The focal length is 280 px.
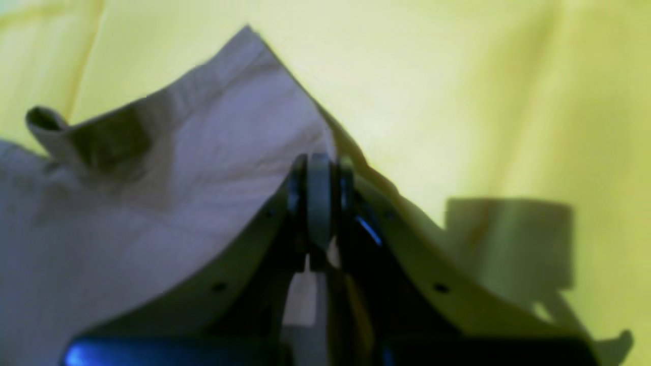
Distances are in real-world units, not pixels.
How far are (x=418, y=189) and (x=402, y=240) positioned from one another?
65 millimetres

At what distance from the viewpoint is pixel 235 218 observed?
0.145 metres

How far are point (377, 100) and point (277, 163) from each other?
5.9 centimetres

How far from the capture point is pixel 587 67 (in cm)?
11.6

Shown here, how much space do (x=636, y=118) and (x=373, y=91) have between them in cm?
10.8

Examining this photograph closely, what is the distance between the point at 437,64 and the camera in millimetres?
133

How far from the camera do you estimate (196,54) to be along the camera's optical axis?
173mm

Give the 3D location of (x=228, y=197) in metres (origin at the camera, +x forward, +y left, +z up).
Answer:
(0.146, 0.051, -0.008)

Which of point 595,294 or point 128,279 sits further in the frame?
point 128,279

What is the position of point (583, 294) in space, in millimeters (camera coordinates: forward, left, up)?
(112, -105, -45)

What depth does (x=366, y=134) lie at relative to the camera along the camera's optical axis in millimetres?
140

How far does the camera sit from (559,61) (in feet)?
0.392

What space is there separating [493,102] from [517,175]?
0.112ft

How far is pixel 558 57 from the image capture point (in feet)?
0.393

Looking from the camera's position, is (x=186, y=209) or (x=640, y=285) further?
(x=186, y=209)

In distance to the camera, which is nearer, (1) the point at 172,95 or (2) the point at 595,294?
(2) the point at 595,294

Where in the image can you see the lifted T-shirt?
[153, 203]

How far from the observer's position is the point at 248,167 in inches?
5.61
